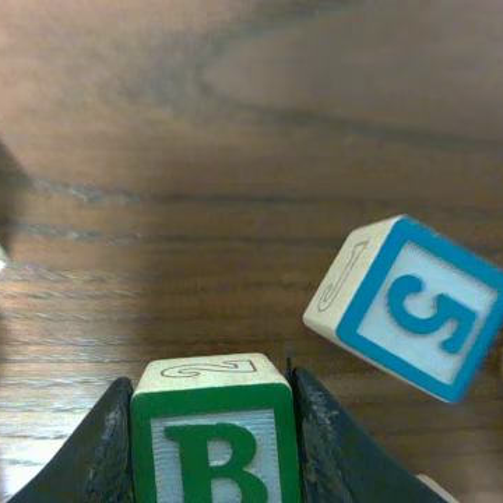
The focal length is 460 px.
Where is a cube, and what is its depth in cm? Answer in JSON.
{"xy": [410, 305], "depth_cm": 9.5}
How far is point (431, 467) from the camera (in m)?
0.12
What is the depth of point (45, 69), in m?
0.13
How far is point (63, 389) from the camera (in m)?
0.12
